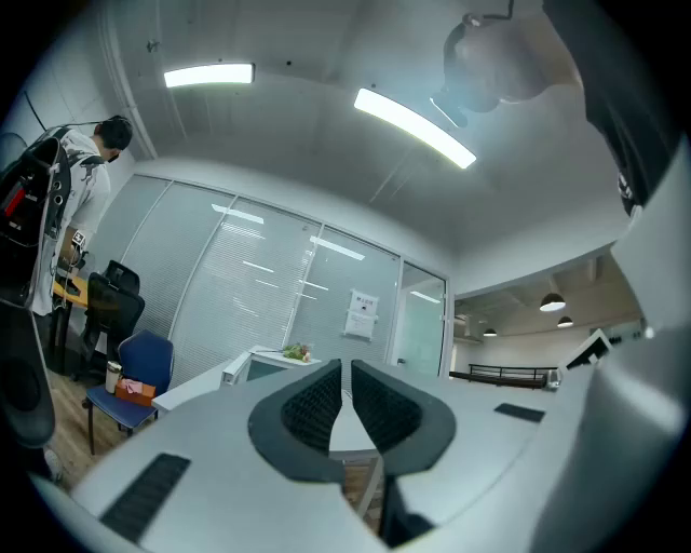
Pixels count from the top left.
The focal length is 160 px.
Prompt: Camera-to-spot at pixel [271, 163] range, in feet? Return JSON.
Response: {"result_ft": 6.6}

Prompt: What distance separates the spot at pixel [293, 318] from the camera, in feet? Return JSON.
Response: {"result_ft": 5.2}

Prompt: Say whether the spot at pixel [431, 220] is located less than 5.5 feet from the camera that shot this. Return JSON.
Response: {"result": false}

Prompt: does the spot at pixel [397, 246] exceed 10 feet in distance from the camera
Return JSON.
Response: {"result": false}

